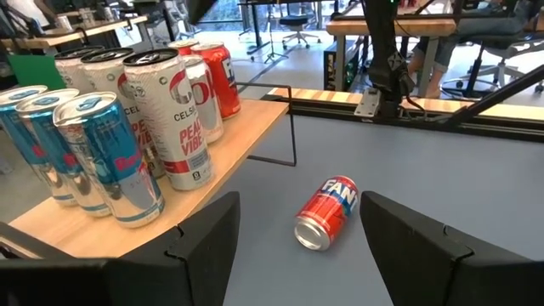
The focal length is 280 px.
Which is nearer to bumping into the bottom border of the picture: the red can seen at x=214, y=52 or the tall can seen at x=89, y=118?

the tall can

If the photo were cut along a vertical line running between the tall can seen at x=89, y=118 and the red can seen at x=214, y=52, which piece would hold the tall can seen at x=89, y=118, the left or right one?

left

Suppose the red can seen at x=214, y=52 is to be moved into the slim can seen at x=35, y=109's column of the photo. Is the needed shift toward the left?

yes

With pixel x growing to the right, is the tall can seen at x=89, y=118's x-coordinate smaller or larger than the gripper's in the camera image?

smaller

Would a small rightward step of the gripper, as seen by the wrist camera, shrink its side-to-side gap to the slim can seen at x=35, y=109?

no

